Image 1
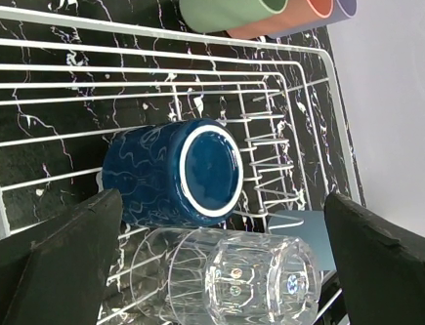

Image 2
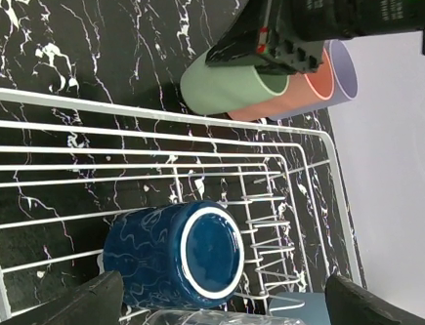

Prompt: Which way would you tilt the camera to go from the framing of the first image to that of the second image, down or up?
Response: up

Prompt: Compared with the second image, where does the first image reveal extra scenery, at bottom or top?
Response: bottom

